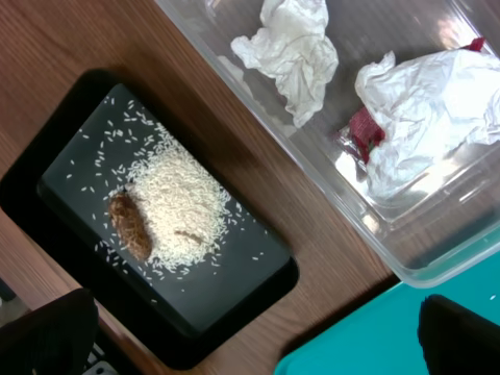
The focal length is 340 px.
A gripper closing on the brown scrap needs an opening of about 2.7 centimeters.
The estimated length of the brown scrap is 7.2 centimeters.
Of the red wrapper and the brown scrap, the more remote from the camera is the brown scrap.
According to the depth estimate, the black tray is 35.5 centimeters from the camera.
